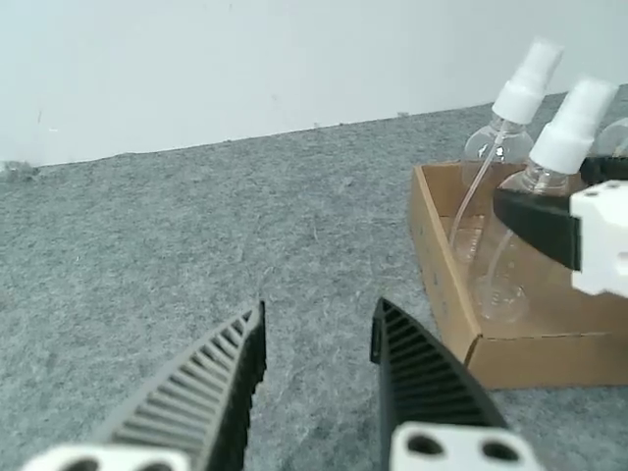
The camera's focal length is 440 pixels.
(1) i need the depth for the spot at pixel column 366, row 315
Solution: Its depth is about 288 mm.
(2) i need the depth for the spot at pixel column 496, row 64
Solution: Its depth is about 492 mm.
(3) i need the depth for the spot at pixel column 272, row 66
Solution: Its depth is about 441 mm.
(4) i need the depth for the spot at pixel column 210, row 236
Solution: Its depth is about 358 mm.
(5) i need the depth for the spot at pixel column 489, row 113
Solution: Its depth is about 503 mm.
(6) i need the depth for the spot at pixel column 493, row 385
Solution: Its depth is about 238 mm.
